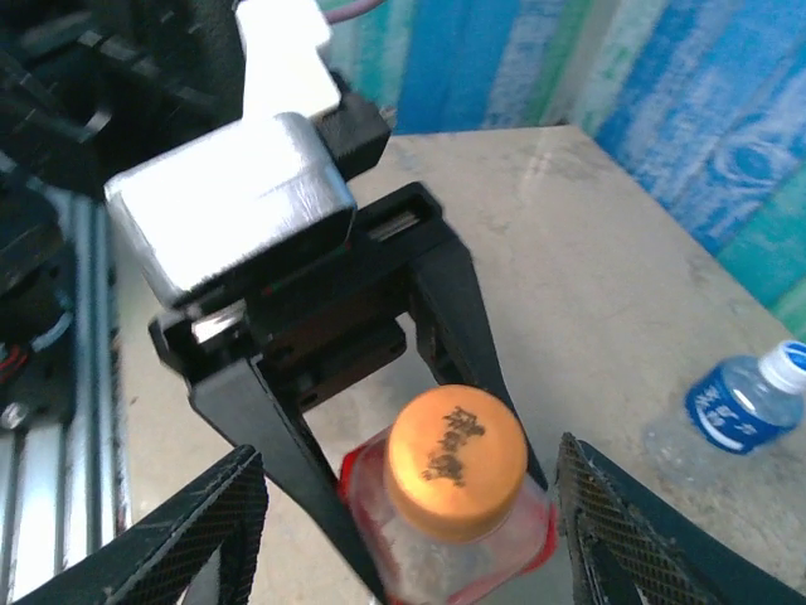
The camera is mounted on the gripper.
**Tell me if the cap at 457,441 would slide into a 1.5cm opening without touching the sides.**
No

**Any idea how far the bottle at 451,516 is from the cap at 457,441?**
1.5cm

